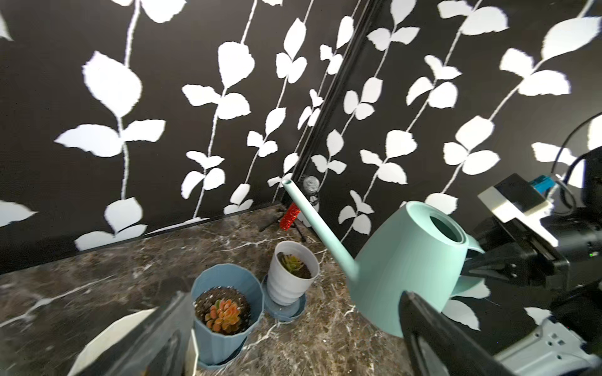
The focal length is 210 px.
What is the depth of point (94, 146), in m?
0.406
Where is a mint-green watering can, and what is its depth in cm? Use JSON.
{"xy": [412, 255], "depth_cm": 26.1}
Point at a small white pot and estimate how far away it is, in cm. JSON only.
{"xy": [287, 286], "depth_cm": 51.7}
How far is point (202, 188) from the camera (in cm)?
66.0
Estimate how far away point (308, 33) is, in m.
0.639
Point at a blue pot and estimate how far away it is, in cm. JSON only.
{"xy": [218, 346], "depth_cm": 34.8}
